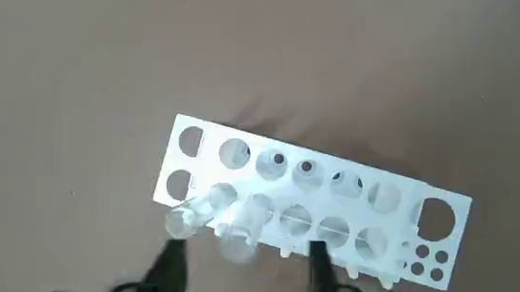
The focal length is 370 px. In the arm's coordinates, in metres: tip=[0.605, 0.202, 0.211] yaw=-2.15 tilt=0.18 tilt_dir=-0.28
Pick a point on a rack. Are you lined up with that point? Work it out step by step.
Rack: at (308, 203)
Spot straight below the gripper: (267, 212)
Offset right in the image ~ 0.030 m
Offset up in the image ~ 0.007 m
Image right, in the arm's axes = (cos(yaw), sin(yaw)) = (cos(-2.15), sin(-2.15)) = (-0.547, -0.837)
Image up, in the arm's axes = (-sin(yaw), cos(yaw)) = (0.837, -0.547)
Move = offset right * image right + offset up * image up = 0.030 * (-0.547, -0.837) + 0.007 * (0.837, -0.547) = (-0.011, -0.029) m
Goal = tip + move = (0.605, 0.202) + (-0.011, -0.029) = (0.594, 0.173) m
Length of the move = sqrt((-0.011)**2 + (-0.029)**2) = 0.031 m
Lined up (within 0.02 m)? 0.031 >= 0.02, so no
